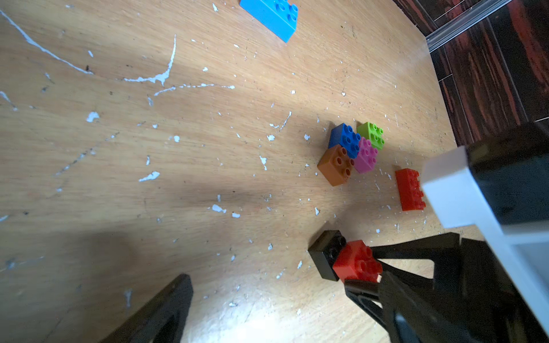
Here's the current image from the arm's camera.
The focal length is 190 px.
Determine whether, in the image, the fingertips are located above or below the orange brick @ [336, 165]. Below.
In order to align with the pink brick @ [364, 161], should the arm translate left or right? Right.
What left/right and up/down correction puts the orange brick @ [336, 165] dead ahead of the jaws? Right: 2.4 in, up: 0.0 in.
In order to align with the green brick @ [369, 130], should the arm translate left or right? Right.
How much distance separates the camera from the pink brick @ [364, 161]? Around 9.7 in.
